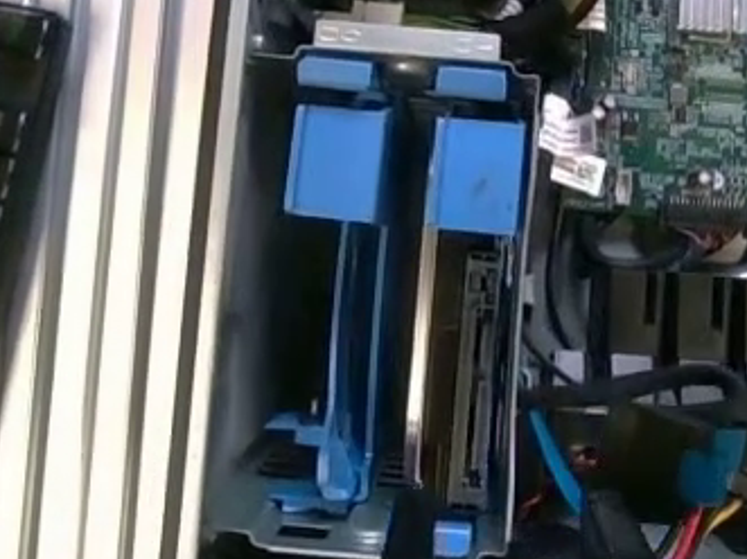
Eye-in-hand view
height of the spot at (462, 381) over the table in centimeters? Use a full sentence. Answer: Relative to the table, the height of the spot at (462, 381) is 14.9 cm.
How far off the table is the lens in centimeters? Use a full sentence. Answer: The lens's height over the table is 36.0 cm.
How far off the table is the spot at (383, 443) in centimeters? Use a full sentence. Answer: Measured up from the table, the spot at (383, 443) is at 11.1 cm.
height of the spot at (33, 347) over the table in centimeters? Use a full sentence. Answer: The spot at (33, 347) is 0.0 cm above the table.
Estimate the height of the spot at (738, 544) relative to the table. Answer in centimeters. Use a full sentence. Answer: Relative to the table, the height of the spot at (738, 544) is 9.8 cm.
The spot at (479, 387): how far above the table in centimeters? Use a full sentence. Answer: Relative to the table, the height of the spot at (479, 387) is 15.0 cm.
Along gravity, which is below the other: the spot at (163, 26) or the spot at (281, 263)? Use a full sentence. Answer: The one that's lower is the spot at (163, 26).
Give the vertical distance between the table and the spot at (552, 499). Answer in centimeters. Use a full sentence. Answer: The spot at (552, 499) is 10.5 cm above the table.
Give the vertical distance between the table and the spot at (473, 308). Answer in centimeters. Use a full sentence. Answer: The spot at (473, 308) is 14.9 cm above the table.
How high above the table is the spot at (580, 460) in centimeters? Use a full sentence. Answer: Relative to the table, the height of the spot at (580, 460) is 10.3 cm.
